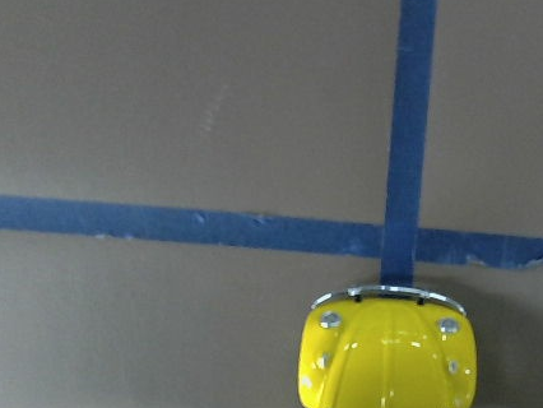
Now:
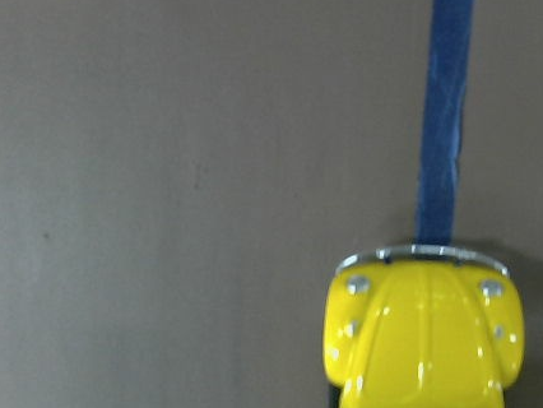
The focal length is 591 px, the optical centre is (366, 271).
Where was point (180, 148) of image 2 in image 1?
out of view
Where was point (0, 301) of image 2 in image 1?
out of view
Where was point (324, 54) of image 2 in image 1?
out of view
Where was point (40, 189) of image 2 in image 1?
out of view
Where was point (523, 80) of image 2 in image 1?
out of view
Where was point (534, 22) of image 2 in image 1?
out of view
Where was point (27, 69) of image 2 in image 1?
out of view
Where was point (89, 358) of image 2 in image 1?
out of view
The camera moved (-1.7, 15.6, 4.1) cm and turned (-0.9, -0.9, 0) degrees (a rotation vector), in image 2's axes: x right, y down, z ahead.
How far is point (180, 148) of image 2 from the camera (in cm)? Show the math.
Match in image 1: out of view, so can't triangulate
Depth ≈ 15.2 cm
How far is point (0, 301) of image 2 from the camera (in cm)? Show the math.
Match in image 1: out of view, so can't triangulate
Depth ≈ 15.8 cm
